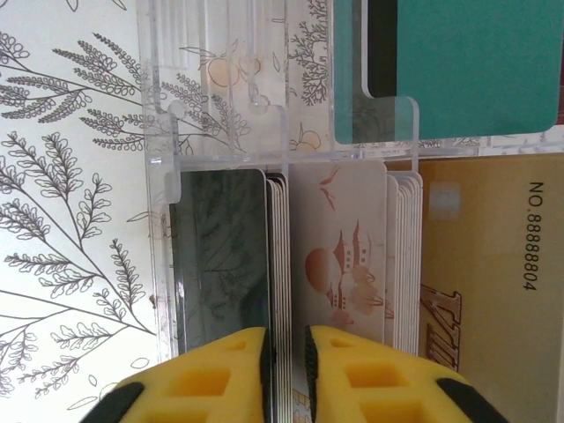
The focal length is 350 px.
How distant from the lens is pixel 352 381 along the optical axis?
6.9 cm

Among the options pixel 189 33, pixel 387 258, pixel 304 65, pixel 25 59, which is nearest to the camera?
pixel 387 258

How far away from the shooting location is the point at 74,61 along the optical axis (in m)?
0.113

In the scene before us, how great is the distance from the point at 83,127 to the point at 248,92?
62mm

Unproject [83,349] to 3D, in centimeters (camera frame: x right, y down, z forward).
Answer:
(-7.2, 4.9, 12.2)

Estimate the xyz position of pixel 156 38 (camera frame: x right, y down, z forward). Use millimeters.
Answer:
(-46, -62, 123)

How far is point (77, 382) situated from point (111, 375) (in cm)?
1.1

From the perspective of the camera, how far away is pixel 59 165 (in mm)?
114

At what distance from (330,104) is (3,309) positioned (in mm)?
146

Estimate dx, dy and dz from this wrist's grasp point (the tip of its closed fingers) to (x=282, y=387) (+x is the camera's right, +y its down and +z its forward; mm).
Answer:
(-2, 13, 0)

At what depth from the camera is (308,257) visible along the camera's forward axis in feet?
0.306

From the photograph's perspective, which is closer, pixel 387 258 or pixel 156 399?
pixel 156 399

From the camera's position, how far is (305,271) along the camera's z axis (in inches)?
3.71

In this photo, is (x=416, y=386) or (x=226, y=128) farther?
(x=226, y=128)

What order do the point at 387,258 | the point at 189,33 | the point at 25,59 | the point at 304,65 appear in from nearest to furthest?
the point at 387,258, the point at 25,59, the point at 189,33, the point at 304,65

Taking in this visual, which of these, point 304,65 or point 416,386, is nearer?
point 416,386

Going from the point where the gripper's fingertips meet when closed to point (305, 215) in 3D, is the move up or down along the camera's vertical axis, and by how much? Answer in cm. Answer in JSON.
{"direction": "up", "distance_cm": 3.4}

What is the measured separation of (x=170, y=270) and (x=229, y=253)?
2.01 inches

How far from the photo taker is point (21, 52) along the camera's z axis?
0.350 feet

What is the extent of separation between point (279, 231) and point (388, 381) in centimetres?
4.1

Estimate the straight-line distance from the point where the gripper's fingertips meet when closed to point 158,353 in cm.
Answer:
6.8

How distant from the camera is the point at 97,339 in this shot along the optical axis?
4.86 inches

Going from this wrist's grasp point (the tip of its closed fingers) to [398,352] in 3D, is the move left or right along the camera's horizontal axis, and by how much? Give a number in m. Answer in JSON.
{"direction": "right", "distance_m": 0.023}

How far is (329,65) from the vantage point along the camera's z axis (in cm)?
15.6

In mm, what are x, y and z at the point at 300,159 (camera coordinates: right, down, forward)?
(7, -23, 152)

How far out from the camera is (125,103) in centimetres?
12.1

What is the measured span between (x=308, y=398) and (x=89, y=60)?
0.128 metres
